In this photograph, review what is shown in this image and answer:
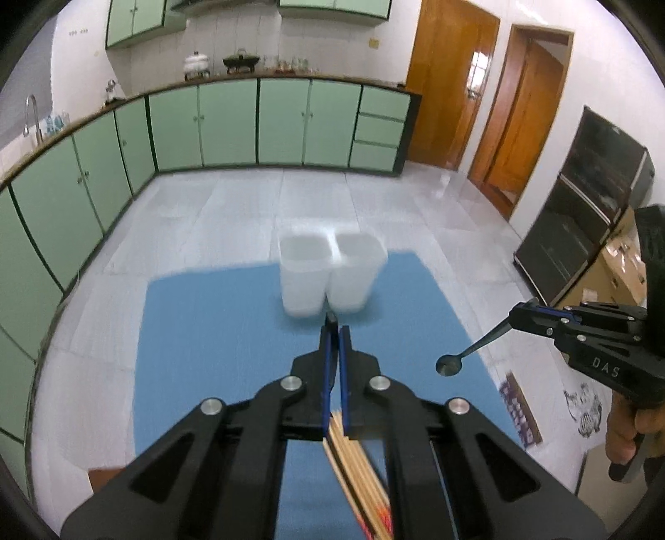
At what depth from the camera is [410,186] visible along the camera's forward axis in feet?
6.650

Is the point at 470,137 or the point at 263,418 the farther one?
the point at 470,137

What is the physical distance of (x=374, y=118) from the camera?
1655 mm

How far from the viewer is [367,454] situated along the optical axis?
270mm

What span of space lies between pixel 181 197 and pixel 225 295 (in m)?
1.517

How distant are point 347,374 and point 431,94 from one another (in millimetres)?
2733

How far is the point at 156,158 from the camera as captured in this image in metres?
1.610

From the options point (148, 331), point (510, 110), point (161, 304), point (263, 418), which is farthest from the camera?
point (510, 110)

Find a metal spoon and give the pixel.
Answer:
(449,366)

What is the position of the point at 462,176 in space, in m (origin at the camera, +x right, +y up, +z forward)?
(1.476, 1.101, 2.532)

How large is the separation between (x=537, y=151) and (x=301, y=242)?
11.074 ft

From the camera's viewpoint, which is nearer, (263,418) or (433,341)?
(263,418)

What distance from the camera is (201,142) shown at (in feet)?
5.328

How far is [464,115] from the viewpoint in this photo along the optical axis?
207.8cm

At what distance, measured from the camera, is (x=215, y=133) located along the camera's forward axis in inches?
62.63

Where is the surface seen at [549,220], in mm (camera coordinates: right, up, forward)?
(1322, 317, 1127)

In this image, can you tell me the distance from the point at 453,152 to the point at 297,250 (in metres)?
2.805

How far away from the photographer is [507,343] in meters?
1.022
